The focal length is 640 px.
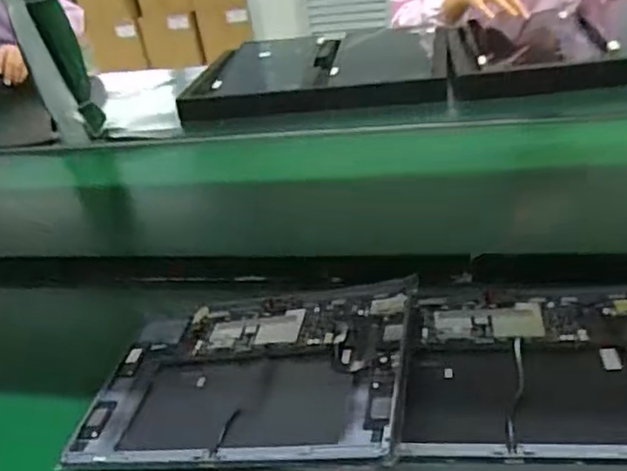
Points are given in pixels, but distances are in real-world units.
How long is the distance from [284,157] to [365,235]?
9.19 inches

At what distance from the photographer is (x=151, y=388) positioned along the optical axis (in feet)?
1.702

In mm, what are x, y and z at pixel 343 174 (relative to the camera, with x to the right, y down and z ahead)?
(58, -119, 1253)

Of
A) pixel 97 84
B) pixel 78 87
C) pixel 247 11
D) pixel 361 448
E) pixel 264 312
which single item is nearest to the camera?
pixel 361 448

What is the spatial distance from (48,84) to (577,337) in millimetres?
792

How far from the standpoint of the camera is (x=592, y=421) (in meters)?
0.433

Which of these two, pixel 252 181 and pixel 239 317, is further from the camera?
pixel 252 181

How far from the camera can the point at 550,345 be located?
48.9 centimetres

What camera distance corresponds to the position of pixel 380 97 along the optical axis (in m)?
0.993

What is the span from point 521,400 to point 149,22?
2511 mm

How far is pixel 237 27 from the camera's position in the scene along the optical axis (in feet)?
8.673

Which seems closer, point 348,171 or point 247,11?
point 348,171

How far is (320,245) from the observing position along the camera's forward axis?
4.225ft

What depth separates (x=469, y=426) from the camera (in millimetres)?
439

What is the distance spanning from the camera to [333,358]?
1.581 feet

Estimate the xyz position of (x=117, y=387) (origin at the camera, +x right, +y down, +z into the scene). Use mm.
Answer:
(-161, 125, 529)

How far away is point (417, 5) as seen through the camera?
1.237 m

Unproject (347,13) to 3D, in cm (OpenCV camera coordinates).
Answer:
(12.5, -83.0, 241.3)

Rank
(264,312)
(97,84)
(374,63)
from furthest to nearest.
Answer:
(97,84) > (374,63) > (264,312)

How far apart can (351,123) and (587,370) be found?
2.070 ft

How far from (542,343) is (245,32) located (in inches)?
93.58

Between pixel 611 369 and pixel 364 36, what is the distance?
0.838 metres

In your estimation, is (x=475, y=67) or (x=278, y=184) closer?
(x=475, y=67)
